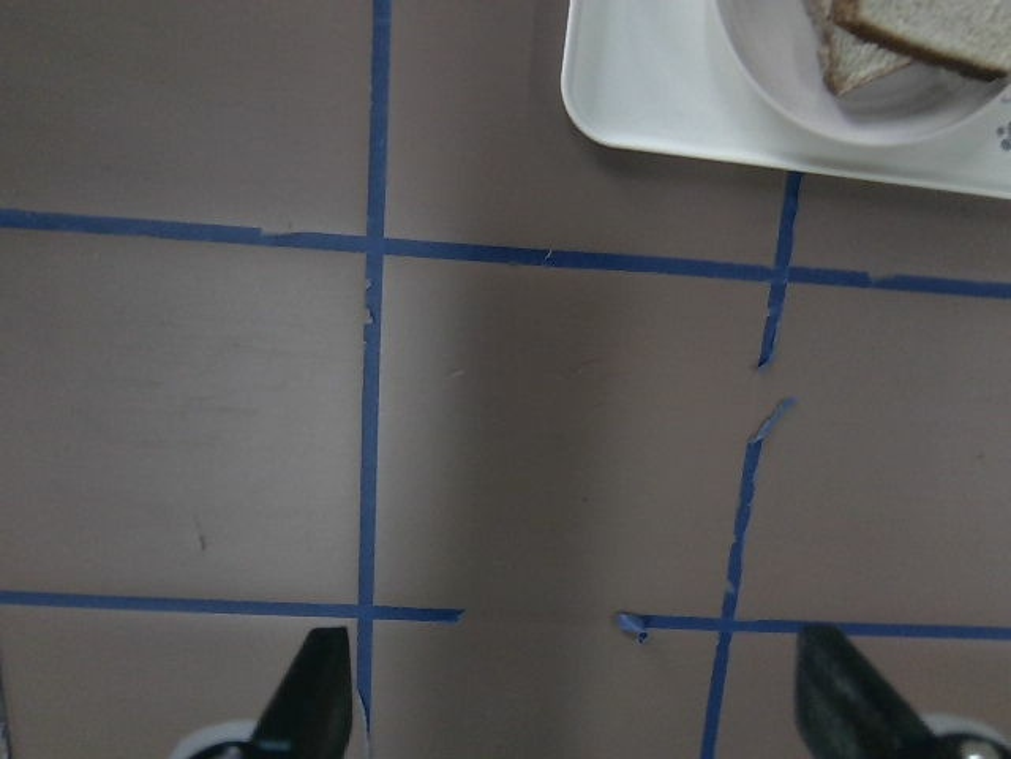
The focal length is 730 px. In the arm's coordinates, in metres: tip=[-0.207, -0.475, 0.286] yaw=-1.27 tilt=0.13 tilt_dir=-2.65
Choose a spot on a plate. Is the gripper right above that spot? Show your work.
Plate: at (921, 101)
Where the gripper would land: (518, 366)
Offset right in the image: about 0.228 m
Offset up in the image: about 0.151 m
Image right, in the arm's axes = (cos(yaw), sin(yaw)) = (cos(-1.27), sin(-1.27)) = (0.296, -0.955)
Image up, in the arm's axes = (-sin(yaw), cos(yaw)) = (0.955, 0.296)
Move = offset right * image right + offset up * image up = 0.228 * (0.296, -0.955) + 0.151 * (0.955, 0.296) = (0.212, -0.173) m
Goal = tip + move = (-0.207, -0.475) + (0.212, -0.173) = (0.005, -0.648) m
Length of the move = sqrt(0.212^2 + (-0.173)^2) = 0.274 m
Lined up (within 0.02 m)? 0.274 >= 0.02, so no
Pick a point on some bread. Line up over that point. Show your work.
Bread: at (964, 35)
Where the gripper would land: (518, 366)
Offset right in the image: about 0.227 m
Offset up in the image: about 0.179 m
Image right, in the arm's axes = (cos(yaw), sin(yaw)) = (cos(-1.27), sin(-1.27)) = (0.296, -0.955)
Image up, in the arm's axes = (-sin(yaw), cos(yaw)) = (0.955, 0.296)
Move = offset right * image right + offset up * image up = 0.227 * (0.296, -0.955) + 0.179 * (0.955, 0.296) = (0.238, -0.164) m
Goal = tip + move = (-0.207, -0.475) + (0.238, -0.164) = (0.031, -0.639) m
Length of the move = sqrt(0.238^2 + (-0.164)^2) = 0.289 m
Already lined up (within 0.02 m)? 0.289 >= 0.02, so no
